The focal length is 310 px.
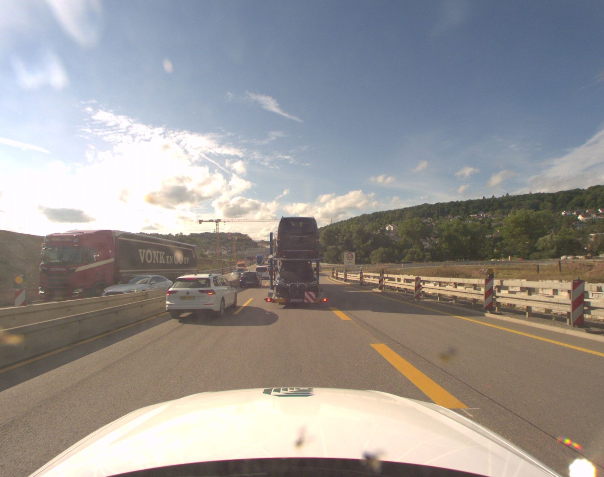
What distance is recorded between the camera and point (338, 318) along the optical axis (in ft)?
32.4

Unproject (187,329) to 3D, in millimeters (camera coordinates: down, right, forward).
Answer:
(2489, -3197, 8185)

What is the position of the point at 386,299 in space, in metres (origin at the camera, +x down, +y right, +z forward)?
(3.09, 4.24, 15.71)

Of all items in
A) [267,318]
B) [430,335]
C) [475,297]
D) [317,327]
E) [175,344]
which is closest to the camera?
[175,344]

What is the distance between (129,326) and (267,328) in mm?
4085

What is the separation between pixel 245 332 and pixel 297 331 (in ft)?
4.28

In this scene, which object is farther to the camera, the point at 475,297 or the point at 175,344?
the point at 475,297

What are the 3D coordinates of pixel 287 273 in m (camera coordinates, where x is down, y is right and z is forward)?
(1.49, -0.67, 13.08)

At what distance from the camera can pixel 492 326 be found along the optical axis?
8.28 metres

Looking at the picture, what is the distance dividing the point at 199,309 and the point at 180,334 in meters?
1.56

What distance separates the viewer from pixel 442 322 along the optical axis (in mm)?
8867

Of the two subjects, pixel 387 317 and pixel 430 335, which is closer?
pixel 430 335

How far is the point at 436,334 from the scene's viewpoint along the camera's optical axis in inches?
290

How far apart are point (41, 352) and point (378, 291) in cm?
1848

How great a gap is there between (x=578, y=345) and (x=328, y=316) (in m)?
5.97

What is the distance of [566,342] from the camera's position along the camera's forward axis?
21.2 ft

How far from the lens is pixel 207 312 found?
8.92m

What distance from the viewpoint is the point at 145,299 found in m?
11.3

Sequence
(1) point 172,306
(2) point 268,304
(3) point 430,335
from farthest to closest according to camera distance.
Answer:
1. (2) point 268,304
2. (1) point 172,306
3. (3) point 430,335

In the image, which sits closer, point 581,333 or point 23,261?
point 581,333

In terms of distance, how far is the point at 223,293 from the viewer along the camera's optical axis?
10.3m

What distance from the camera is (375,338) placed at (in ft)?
22.1

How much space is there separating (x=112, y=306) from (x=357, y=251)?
30.2 metres
